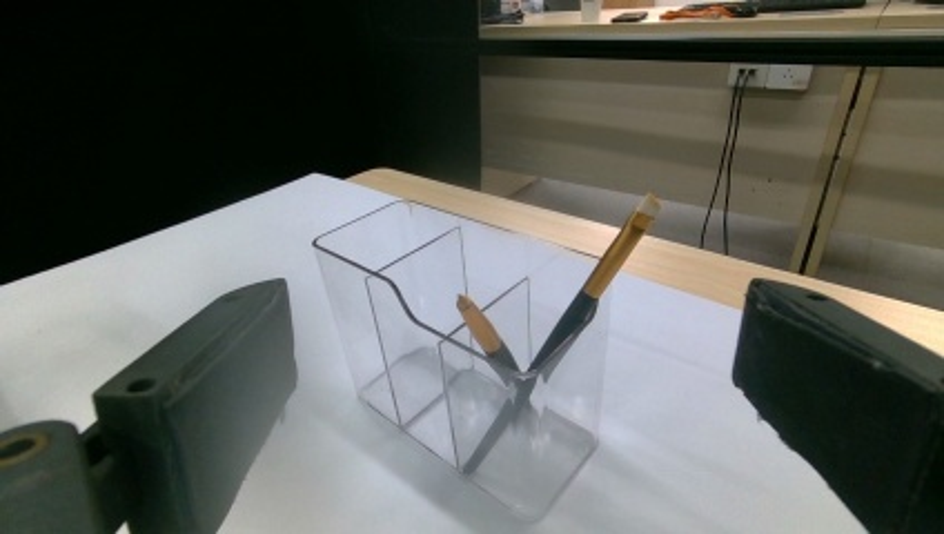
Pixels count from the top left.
Prompt: For the organiser near column 506, row 419, the stationary target, which direction must the outlet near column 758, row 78 be moved horizontally in the image?
Response: Left

Prompt: Using the organiser near column 506, row 419 as the baseline, is the outlet closer to the camera or farther from it?
Response: Farther

Prompt: Is the measured width of the organiser near column 506, row 419 below 9 cm? Yes or no?
Response: No

Prompt: To get the organiser near column 506, row 419 to the outlet, which way does it have to go in the frame: down or up?
Response: Up

